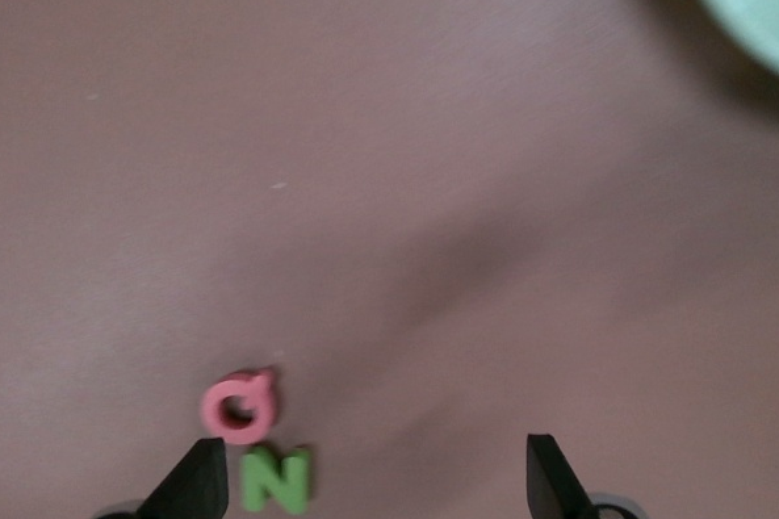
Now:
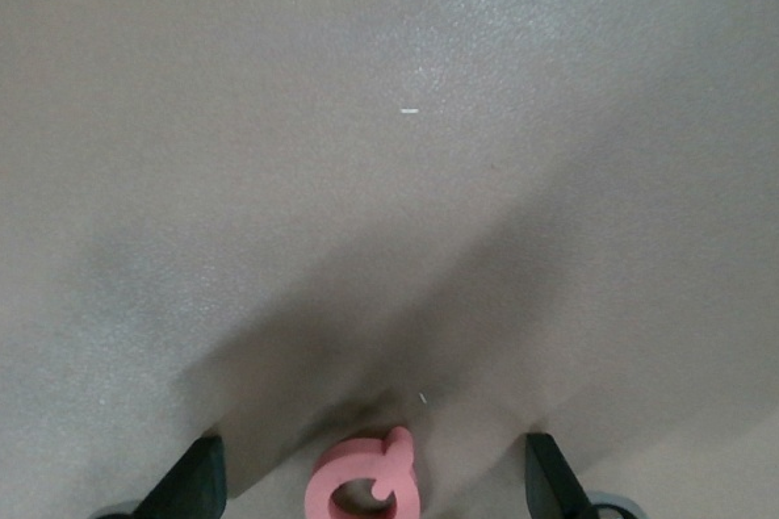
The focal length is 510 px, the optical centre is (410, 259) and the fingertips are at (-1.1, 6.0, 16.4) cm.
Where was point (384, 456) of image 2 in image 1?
[251, 384]
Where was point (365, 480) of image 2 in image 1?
[239, 396]
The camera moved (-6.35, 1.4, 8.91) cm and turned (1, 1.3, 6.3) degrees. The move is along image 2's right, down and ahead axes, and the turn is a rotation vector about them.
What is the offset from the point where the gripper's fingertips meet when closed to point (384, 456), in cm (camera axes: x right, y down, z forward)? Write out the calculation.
In image 1: (251, 384)
Lens distortion: small
With the camera's turn undone = (251, 384) rotated by (-1, -1.3, -6.3) degrees = (253, 412)
Shift in x = 253 - 384 = -131 px
Pixels from centre = 253 - 410 = -157 px
Depth = (focal length × move right - pixels from centre × move ahead) / shift = (510 × (-6.35) - (-157) × 8.91) / (-131) = (-3238.5 - (-1398.87)) / (-131) = -1839.63 / (-131) = 14.0 cm
Right of the camera = (x - centre x) × depth / focal length = (384 - 410) × 14.0 / 510 = -0.7 cm
Down from the camera = (y - centre y) × depth / focal length = (456 - 259) × 14.0 / 510 = 5.4 cm
From the fingertips = (right, down, depth) - fingertips = (-0.7, 5.4, 14.0) - (-1.1, 6.0, 16.4) = (0.4, -0.6, -2.4) cm
If I closed now, would that point be between the fingertips? yes
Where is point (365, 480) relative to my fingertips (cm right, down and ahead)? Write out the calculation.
In image 1: (239, 396)
Lens distortion: small
With the camera's turn undone = (239, 396) rotated by (-1, -1.3, -6.3) degrees = (242, 426)
Shift in x = 242 - 365 = -123 px
Pixels from centre = 242 - 410 = -168 px
Depth = (focal length × move right - pixels from centre × move ahead) / shift = (510 × (-6.35) - (-168) × 8.91) / (-123) = (-3238.5 - (-1496.88)) / (-123) = -1741.62 / (-123) = 14.2 cm
Right of the camera = (x - centre x) × depth / focal length = (365 - 410) × 14.2 / 510 = -1.3 cm
Down from the camera = (y - centre y) × depth / focal length = (480 - 259) × 14.2 / 510 = 6.2 cm
From the fingertips = (right, down, depth) - fingertips = (-1.3, 6.2, 14.2) - (-1.1, 6.0, 16.4) = (-0.2, 0.2, -2.2) cm
If I closed now, would that point be between the fingertips? yes
